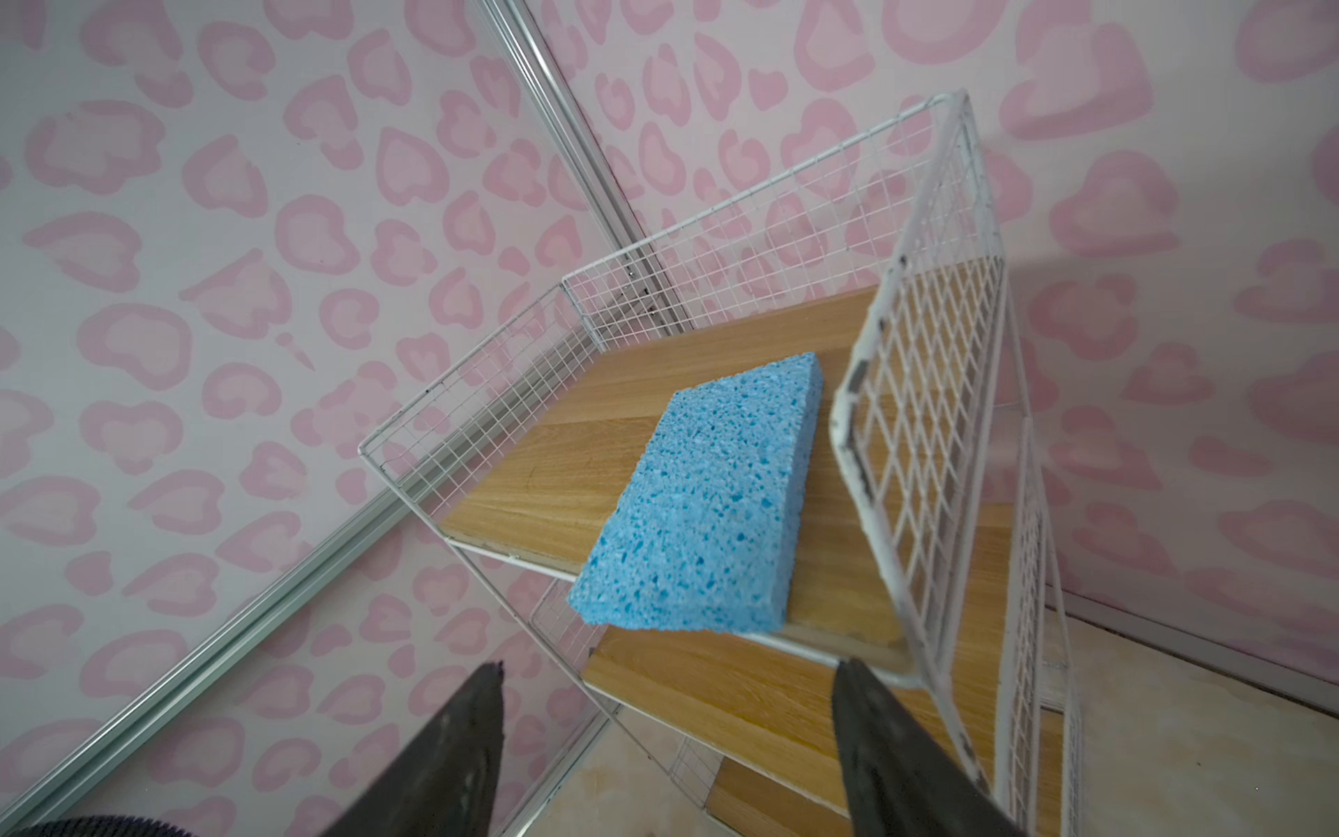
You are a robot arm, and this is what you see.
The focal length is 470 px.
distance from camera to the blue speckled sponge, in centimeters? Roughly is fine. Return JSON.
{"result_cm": 16}
